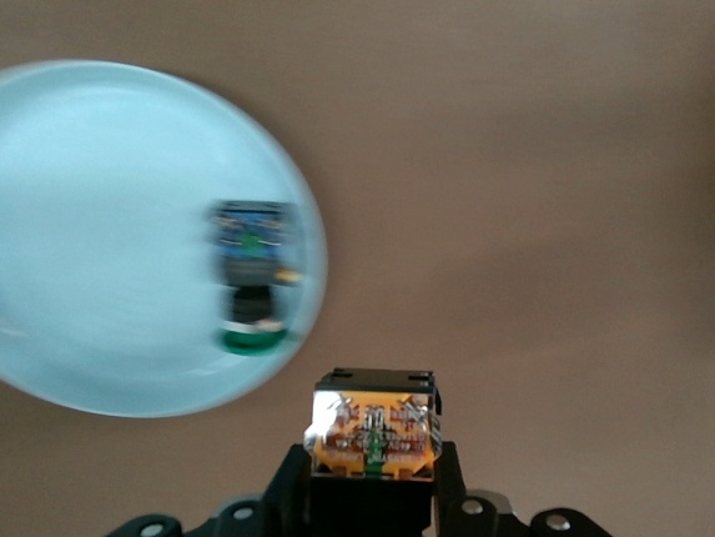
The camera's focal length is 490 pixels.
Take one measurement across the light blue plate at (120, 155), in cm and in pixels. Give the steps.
True size ≈ 18.1 cm
Edges: (162, 74), (162, 415)
Size in pixels = 415 - 74 = 341 px
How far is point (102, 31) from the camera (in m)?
0.220
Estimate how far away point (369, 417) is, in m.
0.130
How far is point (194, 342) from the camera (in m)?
0.278
